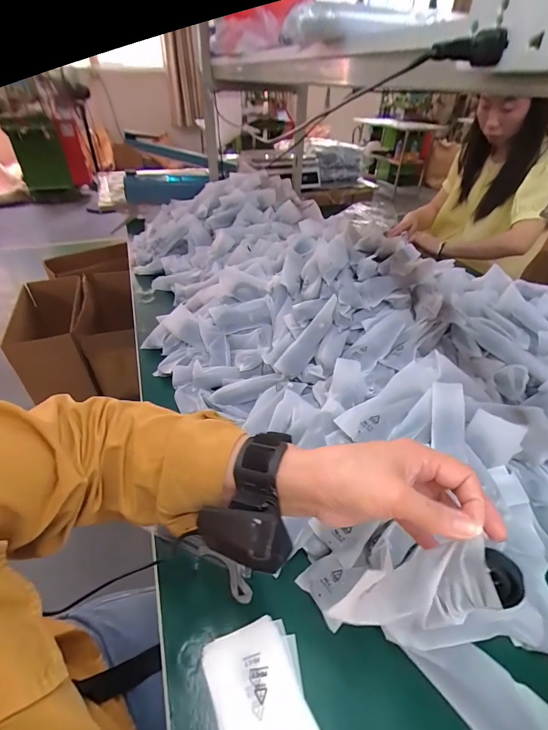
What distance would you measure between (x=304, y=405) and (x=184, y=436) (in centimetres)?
25.6

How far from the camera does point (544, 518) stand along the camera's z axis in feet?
1.43

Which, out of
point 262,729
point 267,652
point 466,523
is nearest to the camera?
point 466,523

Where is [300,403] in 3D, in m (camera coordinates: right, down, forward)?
(0.038, 0.055, 0.501)

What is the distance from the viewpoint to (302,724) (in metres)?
0.30

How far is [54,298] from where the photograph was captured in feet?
5.47

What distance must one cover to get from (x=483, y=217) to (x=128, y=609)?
1297mm

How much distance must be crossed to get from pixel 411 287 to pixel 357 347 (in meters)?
0.20

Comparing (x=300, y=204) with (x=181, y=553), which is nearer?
(x=181, y=553)

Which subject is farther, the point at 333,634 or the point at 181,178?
the point at 181,178

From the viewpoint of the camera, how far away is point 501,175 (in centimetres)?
101.3

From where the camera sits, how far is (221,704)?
1.027 feet

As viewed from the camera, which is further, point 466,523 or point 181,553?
point 181,553

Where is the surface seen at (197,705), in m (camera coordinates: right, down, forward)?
(-0.069, 0.304, 0.312)

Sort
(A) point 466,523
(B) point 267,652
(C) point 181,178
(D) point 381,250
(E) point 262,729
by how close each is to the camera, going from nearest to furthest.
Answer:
1. (A) point 466,523
2. (E) point 262,729
3. (B) point 267,652
4. (D) point 381,250
5. (C) point 181,178

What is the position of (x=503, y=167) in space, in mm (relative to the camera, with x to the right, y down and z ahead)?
(661, -569, 1004)

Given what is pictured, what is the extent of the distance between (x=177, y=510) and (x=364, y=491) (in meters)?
0.15

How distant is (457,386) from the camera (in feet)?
1.49

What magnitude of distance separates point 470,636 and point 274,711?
194 millimetres

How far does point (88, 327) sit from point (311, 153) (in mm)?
1312

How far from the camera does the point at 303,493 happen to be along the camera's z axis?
0.24 meters

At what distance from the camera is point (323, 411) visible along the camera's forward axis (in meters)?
0.48

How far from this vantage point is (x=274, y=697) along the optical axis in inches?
12.47
